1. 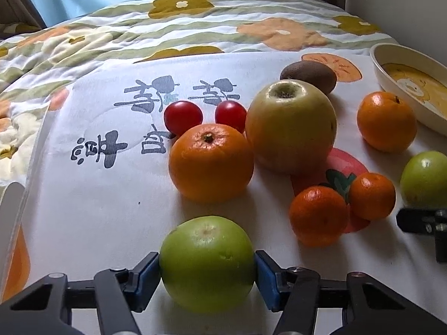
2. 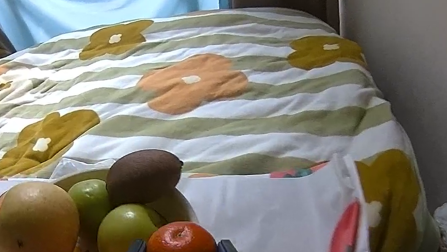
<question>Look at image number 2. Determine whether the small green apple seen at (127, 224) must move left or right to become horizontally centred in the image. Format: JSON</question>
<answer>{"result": "right"}</answer>
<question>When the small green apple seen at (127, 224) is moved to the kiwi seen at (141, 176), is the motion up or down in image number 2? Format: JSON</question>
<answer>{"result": "up"}</answer>
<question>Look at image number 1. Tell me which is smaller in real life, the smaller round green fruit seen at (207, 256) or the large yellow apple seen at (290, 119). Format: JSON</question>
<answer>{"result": "smaller round green fruit"}</answer>
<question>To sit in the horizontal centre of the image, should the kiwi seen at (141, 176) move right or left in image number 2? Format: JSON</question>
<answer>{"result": "right"}</answer>
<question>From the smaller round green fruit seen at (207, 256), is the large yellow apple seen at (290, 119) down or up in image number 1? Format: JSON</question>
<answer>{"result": "up"}</answer>
